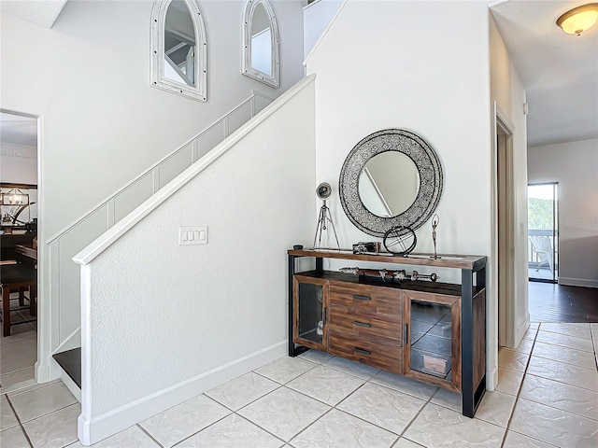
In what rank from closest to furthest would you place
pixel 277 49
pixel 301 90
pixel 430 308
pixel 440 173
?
pixel 430 308 < pixel 440 173 < pixel 301 90 < pixel 277 49

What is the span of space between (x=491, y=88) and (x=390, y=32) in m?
0.99

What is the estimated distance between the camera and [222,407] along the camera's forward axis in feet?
7.00

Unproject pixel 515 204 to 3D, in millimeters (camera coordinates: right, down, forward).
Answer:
(2057, -182, 3176)

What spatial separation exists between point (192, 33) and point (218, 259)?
281 centimetres

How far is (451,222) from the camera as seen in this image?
99.0 inches

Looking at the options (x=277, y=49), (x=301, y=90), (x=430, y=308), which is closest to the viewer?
(x=430, y=308)

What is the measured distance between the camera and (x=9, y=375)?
2637 millimetres

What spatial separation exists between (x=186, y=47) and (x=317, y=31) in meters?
2.27

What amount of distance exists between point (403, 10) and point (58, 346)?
3921 millimetres

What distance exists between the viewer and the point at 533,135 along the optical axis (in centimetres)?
575

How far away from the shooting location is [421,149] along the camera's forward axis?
262 centimetres

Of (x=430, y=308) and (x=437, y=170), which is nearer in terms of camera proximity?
(x=430, y=308)

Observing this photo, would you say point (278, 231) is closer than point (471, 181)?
No

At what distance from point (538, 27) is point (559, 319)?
3.29m

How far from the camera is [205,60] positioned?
151 inches

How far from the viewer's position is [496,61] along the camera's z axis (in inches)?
99.9

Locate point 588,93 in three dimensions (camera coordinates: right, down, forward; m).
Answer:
(3.36, -1.51, 3.88)

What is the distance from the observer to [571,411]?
205 centimetres

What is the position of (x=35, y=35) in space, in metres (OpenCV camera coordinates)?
(-2.06, -1.47, 2.61)

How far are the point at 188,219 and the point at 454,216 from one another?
1931 millimetres

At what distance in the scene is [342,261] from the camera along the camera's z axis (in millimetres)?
3170
